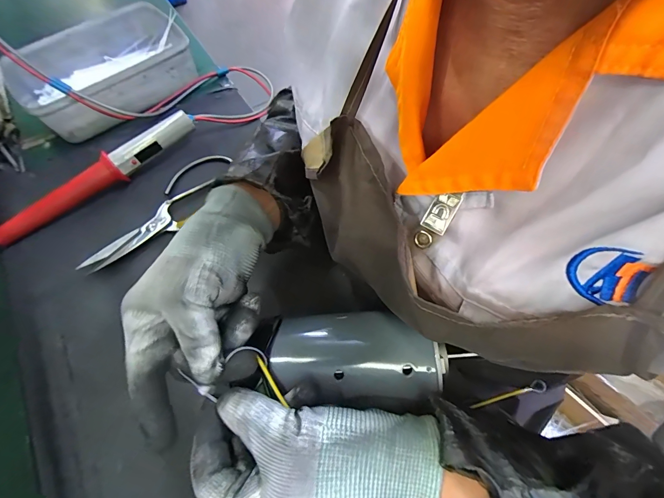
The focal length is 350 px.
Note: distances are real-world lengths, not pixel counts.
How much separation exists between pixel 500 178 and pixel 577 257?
4.3 cm

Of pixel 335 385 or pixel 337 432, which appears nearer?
pixel 337 432

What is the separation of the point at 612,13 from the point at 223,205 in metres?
0.233

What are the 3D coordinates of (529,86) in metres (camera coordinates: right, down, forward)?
(0.073, -0.060, 0.120)

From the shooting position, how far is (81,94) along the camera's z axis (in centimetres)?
43.5

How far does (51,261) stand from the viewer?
1.338 ft

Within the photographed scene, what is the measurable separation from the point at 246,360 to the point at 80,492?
0.199 meters

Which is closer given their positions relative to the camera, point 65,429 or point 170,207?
point 65,429

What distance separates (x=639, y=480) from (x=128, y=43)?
76.8cm

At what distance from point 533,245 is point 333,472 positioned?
149 mm

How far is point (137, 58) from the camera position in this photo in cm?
57.0

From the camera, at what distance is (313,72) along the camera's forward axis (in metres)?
0.225

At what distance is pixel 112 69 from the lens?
568mm

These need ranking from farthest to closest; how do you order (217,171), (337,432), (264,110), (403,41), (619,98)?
(264,110) > (217,171) > (337,432) > (403,41) > (619,98)

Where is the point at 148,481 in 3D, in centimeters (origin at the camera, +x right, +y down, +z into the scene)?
(-14.8, 18.7, 30.2)

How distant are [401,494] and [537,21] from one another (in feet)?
0.736

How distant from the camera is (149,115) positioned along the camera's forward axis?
50.5cm

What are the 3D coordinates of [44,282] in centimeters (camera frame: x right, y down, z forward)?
(-30.9, 3.4, 39.6)

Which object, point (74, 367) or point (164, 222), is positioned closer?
point (74, 367)

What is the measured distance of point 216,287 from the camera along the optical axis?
0.232 m

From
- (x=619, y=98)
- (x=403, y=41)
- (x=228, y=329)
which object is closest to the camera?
(x=619, y=98)

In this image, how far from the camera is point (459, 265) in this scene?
0.177 m

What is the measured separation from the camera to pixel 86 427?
325mm
